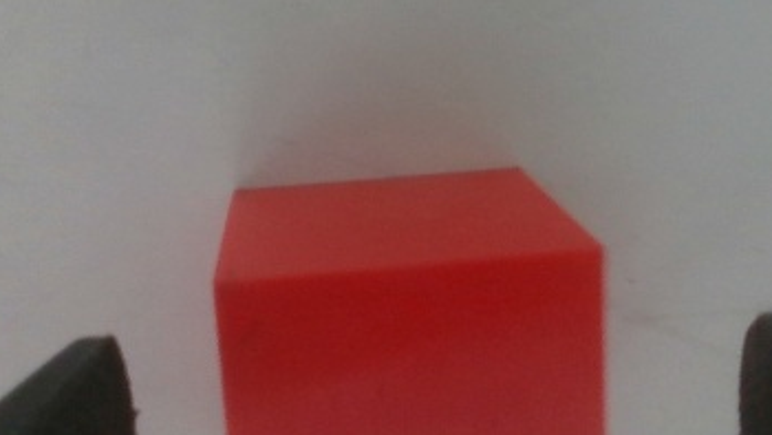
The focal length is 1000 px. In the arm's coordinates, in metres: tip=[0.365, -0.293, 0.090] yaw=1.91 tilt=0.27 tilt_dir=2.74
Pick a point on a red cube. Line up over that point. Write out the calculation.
Red cube: at (409, 349)
Where the gripper would land: (426, 360)
Error right in the image ≈ -0.002 m
Error up in the image ≈ 0.002 m
Image right, in the arm's axes = (cos(yaw), sin(yaw)) = (cos(1.91), sin(1.91)) = (-0.333, 0.943)
Image up, in the arm's axes = (-sin(yaw), cos(yaw)) = (-0.943, -0.333)
Move = error right × image right + error up × image up = -0.002 × (-0.333, 0.943) + 0.002 × (-0.943, -0.333) = (-0.001, -0.003) m
Target = tip + move = (0.365, -0.293) + (-0.001, -0.003) = (0.364, -0.296) m
Length of the move = √((-0.001)² + (-0.003)²) = 0.003 m
Lined up already (within 0.02 m)? 0.003 < 0.02, so yes
